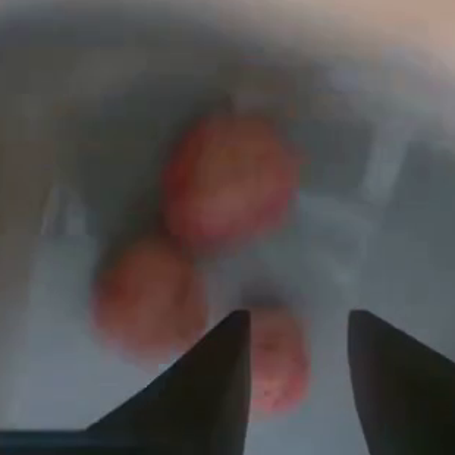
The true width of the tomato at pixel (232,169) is thirty-two millimetres.
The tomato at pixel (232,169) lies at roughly one hundred nine millimetres from the camera.
